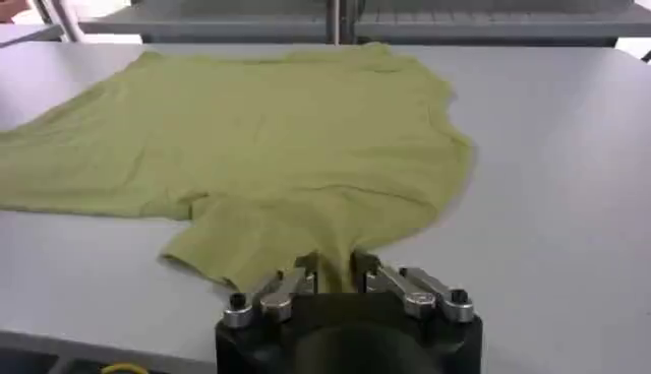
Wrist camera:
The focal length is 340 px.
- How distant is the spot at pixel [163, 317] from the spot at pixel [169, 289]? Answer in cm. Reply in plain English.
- Straight-line distance, the spot at pixel [169, 289] to the spot at pixel [163, 317]: 2.1 centimeters.
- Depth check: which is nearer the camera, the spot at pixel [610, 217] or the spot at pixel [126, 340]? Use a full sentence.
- For the spot at pixel [610, 217] versus the spot at pixel [126, 340], closer to the camera is the spot at pixel [126, 340].
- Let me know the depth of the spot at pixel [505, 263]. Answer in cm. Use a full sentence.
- The camera sees the spot at pixel [505, 263] at a depth of 23.0 centimeters.
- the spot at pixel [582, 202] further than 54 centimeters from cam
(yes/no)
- No.
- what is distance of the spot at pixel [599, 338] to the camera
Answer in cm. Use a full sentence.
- The distance from the camera to the spot at pixel [599, 338] is 19.0 centimeters.
